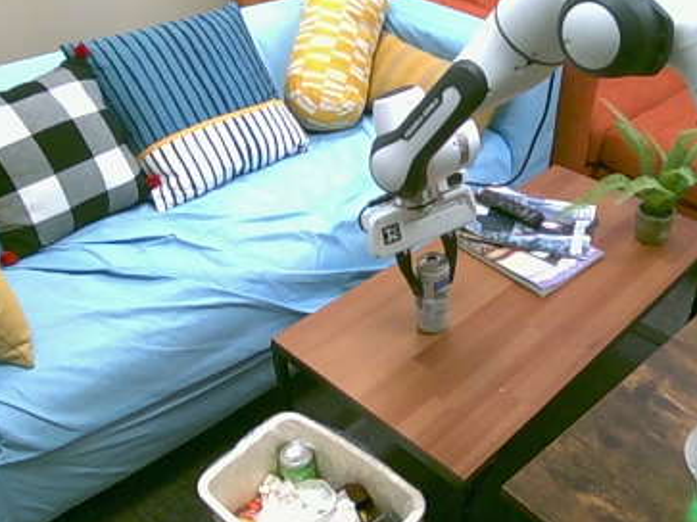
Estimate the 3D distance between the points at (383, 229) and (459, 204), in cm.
14.3
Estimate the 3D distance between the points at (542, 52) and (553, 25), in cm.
3.9
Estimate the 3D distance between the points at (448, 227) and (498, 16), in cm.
43.3
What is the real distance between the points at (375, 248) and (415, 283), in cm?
10.7
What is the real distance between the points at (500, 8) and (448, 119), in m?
0.15
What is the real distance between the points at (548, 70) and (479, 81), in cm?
8.5
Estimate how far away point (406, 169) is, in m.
1.05
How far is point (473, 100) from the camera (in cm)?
94.9
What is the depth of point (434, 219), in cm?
126.1
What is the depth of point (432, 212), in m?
1.26
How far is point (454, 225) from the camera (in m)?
1.28
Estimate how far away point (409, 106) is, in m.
1.14
